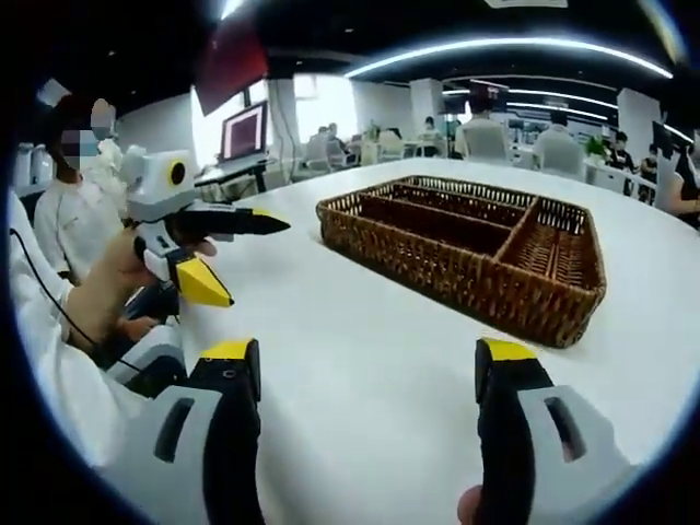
Of the two, the spot at pixel x=391, y=135 and the spot at pixel x=454, y=183, which is closest to the camera?

The closer one is the spot at pixel x=454, y=183.

I need to know which of the spot at pixel x=211, y=318 and the spot at pixel x=259, y=175 is farther from the camera.

The spot at pixel x=259, y=175 is more distant.

How much more distant than the spot at pixel x=391, y=376 is the spot at pixel x=277, y=89? I need it in centimeters.

The spot at pixel x=277, y=89 is 302 centimeters farther back.

Is the camera more than 7 centimeters away from the spot at pixel x=315, y=432?

yes

Estimate the true distance between the spot at pixel x=315, y=432 and the spot at pixel x=454, y=183. I need it in centimeters.

The distance is about 42 centimeters.

